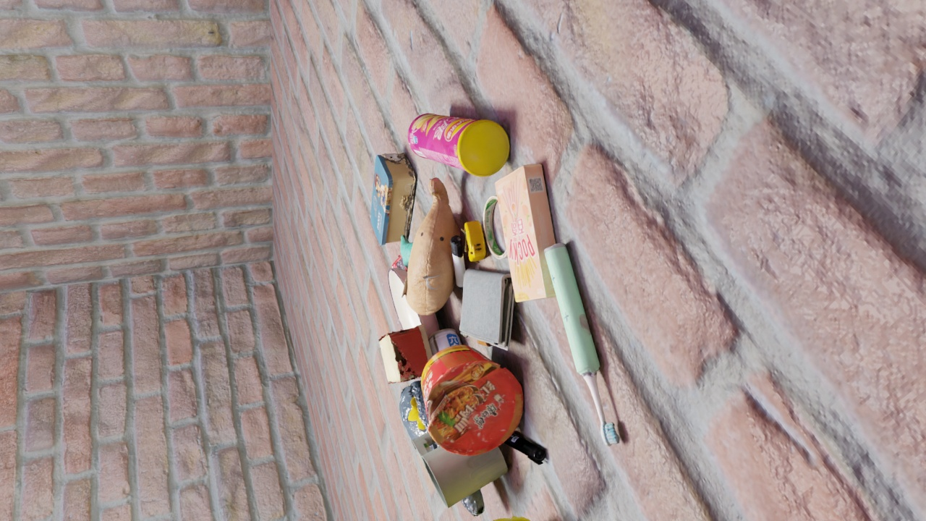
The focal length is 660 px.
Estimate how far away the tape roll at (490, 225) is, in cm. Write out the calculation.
Edges: (490, 196), (500, 258)
Actual span across the line of sight: about 8.5 cm
Span in pixels = sqrt((500 - 490)^2 + (258 - 196)^2) = 63 px
Distance from the camera = focal length * actual span / span in pixels = 660 * 8.5 / 63 = 89.0 cm
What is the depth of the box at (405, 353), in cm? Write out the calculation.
Edges: (399, 330), (412, 380)
Actual span across the line of sight: about 8.7 cm
Span in pixels = sqrt((412 - 399)^2 + (380 - 330)^2) = 52 px
Distance from the camera = focal length * actual span / span in pixels = 660 * 8.7 / 52 = 110.4 cm
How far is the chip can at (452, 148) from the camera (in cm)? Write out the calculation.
Edges: (407, 139), (510, 150)
Actual span across the line of sight: about 14.4 cm
Span in pixels = sqrt((510 - 407)^2 + (150 - 139)^2) = 104 px
Distance from the camera = focal length * actual span / span in pixels = 660 * 14.4 / 104 = 91.4 cm
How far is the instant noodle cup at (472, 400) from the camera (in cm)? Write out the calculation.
Edges: (467, 345), (467, 455)
Actual span across the line of sight: about 15.5 cm
Span in pixels = 455 - 345 = 110 px
Distance from the camera = focal length * actual span / span in pixels = 660 * 15.5 / 110 = 93.0 cm
